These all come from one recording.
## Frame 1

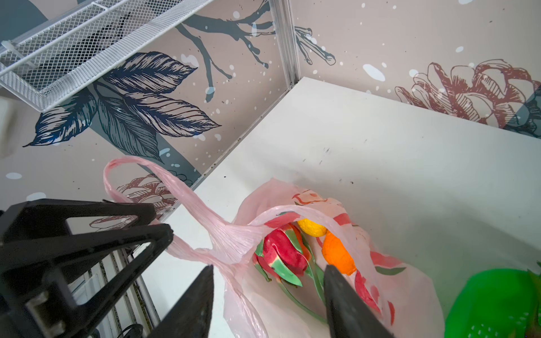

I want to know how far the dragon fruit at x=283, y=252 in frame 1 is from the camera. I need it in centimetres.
30 cm.
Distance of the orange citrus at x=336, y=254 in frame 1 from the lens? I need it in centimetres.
30 cm.
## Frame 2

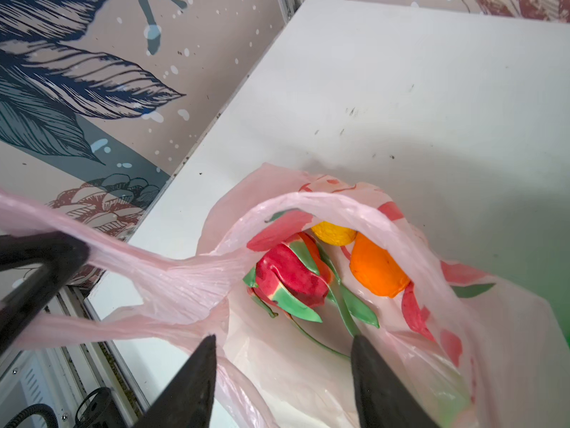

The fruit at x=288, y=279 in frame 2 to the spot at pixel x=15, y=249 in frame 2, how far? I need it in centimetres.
19 cm.
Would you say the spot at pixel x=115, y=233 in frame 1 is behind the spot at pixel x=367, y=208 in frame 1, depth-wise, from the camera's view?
No.
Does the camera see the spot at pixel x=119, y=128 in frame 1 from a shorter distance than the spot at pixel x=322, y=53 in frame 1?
Yes.
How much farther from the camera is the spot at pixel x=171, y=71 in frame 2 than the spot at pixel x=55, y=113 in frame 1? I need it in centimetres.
10 cm.
